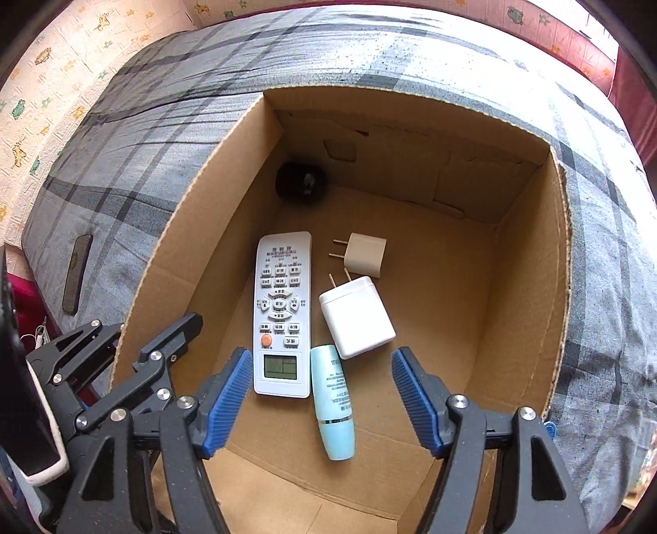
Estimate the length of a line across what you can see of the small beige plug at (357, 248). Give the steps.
Physical size ≈ 3.0 cm
Edge pixels: (353, 271), (360, 234)
Apparent size = √((360 - 353)² + (271 - 234)²) = 38 px
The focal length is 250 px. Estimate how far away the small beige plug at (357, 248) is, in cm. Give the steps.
Depth = focal length × physical size / apparent size = 250 × 3.0 / 38 = 19.7 cm
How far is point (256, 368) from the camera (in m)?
0.192
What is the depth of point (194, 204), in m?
0.139
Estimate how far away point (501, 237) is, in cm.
18.2
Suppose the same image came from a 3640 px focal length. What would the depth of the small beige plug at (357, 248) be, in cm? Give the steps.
Depth = focal length × physical size / apparent size = 3640 × 3.0 / 38 = 287.4 cm
